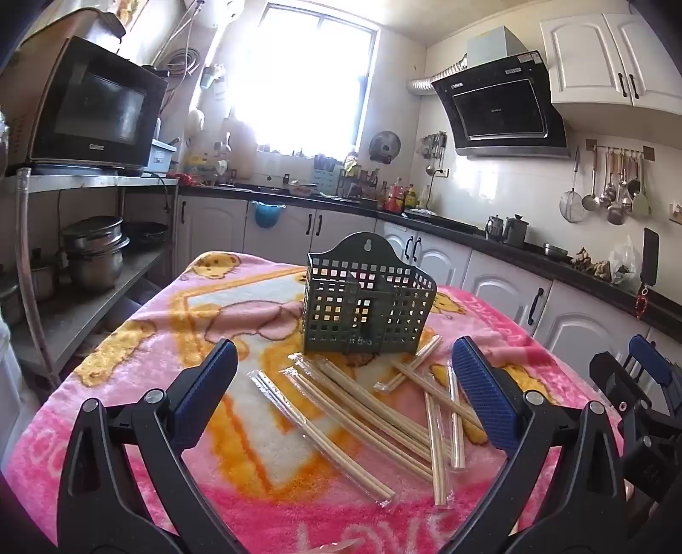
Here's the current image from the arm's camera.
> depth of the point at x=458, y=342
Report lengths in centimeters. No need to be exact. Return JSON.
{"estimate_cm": 10}
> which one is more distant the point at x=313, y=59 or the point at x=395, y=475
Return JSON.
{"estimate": "point at x=313, y=59"}
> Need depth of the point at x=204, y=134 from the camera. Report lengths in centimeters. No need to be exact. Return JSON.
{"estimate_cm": 159}
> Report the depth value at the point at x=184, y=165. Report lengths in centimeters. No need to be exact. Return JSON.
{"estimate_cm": 156}
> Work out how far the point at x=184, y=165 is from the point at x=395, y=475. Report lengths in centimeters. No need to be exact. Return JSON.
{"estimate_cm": 206}
